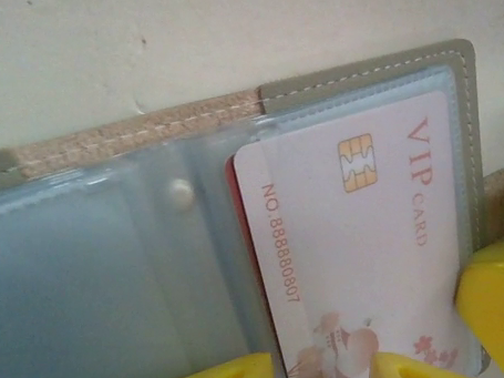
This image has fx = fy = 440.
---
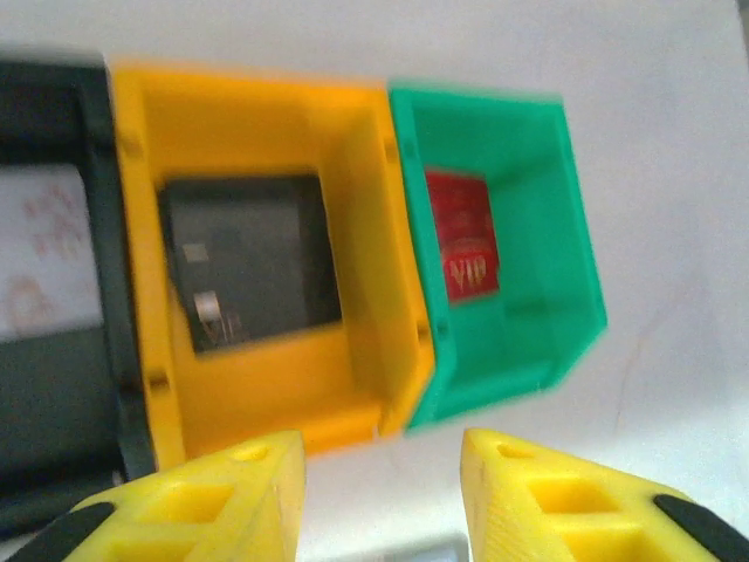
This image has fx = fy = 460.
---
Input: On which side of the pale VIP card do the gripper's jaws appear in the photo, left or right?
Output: Right
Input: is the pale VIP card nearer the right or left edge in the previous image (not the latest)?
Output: Right
